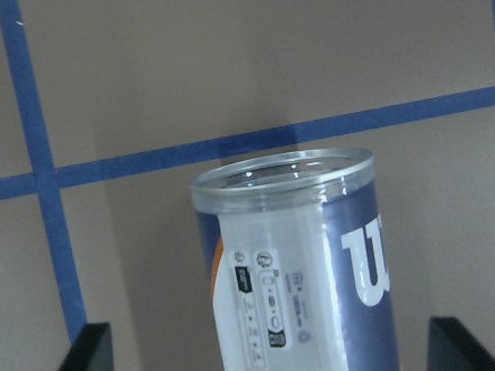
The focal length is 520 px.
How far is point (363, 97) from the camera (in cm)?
25.6
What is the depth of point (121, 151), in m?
0.244
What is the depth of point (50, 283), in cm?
24.5
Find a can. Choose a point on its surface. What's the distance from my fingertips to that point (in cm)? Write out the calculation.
Where the fingertips would meet: at (266, 331), depth: about 16.0 cm
Can: at (291, 224), depth: about 18.1 cm
Forward = object depth - fingertip depth = 18.1 - 16.0 = 2.1 cm
Right of the fingertips: about 1.0 cm
Down from the fingertips: about -3.0 cm
Total distance = sqrt(forward^2 + right^2 + down^2) = sqrt(2.1^2 + 1.0^2 + (-3.0)^2) = 3.8 cm
